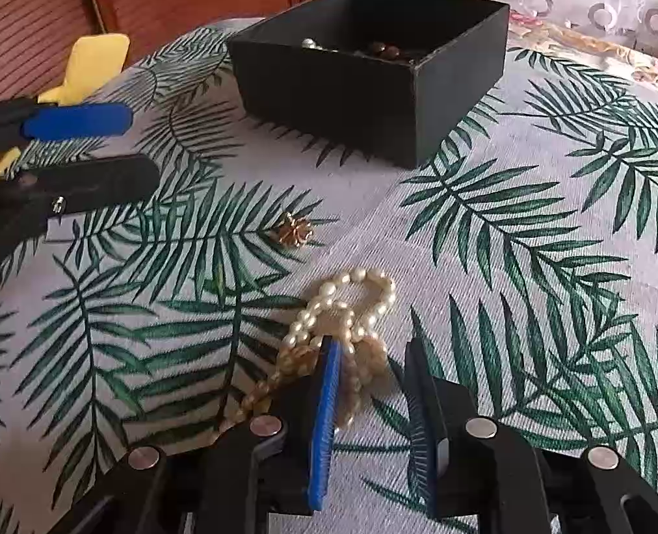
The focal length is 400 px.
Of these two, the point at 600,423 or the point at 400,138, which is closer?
the point at 600,423

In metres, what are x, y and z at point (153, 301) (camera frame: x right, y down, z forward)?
(-0.078, 0.016, 0.165)

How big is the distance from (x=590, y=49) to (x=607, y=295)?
1.203 metres

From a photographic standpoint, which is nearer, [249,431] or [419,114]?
[249,431]

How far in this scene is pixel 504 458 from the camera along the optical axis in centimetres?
6.4

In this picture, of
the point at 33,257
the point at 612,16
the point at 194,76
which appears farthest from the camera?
the point at 612,16

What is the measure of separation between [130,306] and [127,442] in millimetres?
63

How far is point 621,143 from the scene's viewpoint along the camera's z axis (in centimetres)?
18.1

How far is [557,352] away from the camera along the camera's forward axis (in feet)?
0.396

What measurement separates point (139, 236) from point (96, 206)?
79 mm

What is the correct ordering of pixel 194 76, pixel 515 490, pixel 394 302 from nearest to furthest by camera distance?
pixel 515 490 < pixel 394 302 < pixel 194 76

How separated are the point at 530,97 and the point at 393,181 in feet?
0.409

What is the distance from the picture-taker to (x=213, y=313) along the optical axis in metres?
0.156

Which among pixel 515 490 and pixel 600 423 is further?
pixel 600 423

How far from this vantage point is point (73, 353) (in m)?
0.155

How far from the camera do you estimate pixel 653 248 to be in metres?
0.136

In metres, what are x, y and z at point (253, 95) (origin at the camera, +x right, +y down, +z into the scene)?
(-0.048, -0.103, 0.225)

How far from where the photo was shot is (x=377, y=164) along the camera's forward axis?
0.195m

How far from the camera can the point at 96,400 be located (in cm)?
13.8

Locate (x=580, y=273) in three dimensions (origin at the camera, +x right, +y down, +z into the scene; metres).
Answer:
(0.100, 0.003, 0.137)

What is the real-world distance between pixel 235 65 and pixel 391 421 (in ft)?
0.682

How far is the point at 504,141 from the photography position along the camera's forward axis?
0.193 m

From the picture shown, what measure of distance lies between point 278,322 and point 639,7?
6.899ft
